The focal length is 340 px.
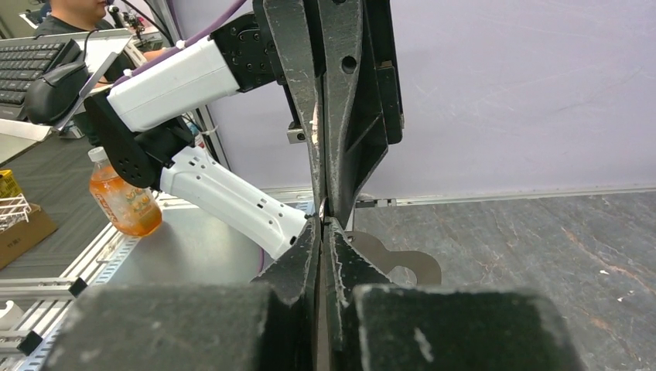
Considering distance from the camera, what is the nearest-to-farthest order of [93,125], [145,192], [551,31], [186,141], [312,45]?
[312,45], [93,125], [186,141], [551,31], [145,192]

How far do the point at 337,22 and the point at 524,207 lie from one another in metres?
0.608

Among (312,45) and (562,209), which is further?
(562,209)

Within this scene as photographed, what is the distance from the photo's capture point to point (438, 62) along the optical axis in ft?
1.959

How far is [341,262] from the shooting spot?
0.313 ft

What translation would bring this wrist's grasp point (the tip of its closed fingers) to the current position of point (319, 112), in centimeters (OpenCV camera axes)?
(-0.2, -5.4, 1.8)

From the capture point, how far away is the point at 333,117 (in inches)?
6.47

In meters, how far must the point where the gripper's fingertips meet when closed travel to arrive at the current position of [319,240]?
0.032

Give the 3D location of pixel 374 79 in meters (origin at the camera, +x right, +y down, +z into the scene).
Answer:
(0.027, -0.060, 0.187)

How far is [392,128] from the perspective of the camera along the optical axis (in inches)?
8.18

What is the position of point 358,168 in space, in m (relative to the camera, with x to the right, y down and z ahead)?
(0.019, -0.010, 0.194)

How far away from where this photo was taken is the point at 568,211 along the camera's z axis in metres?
0.603

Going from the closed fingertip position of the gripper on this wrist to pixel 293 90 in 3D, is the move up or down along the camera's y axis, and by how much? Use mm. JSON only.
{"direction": "up", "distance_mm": 67}

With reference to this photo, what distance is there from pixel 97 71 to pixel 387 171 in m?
0.548

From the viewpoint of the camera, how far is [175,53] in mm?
328

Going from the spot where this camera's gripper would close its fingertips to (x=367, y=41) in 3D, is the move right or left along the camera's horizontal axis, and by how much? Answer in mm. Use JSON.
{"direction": "right", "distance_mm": 23}

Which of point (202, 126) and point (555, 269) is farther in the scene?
point (202, 126)

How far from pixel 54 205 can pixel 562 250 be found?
10.057 feet

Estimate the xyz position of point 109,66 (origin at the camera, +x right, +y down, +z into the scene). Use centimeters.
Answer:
(-31.8, -17.6, 48.6)

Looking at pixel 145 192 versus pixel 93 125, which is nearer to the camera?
pixel 93 125

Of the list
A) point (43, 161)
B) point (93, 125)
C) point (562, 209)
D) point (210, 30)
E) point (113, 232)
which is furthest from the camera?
point (43, 161)

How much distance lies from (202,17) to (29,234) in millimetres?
2280

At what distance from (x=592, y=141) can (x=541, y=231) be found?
236 millimetres

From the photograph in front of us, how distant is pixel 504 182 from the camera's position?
726mm

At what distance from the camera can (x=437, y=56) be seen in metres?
0.590

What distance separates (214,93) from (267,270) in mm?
280

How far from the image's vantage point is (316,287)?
3.33 inches
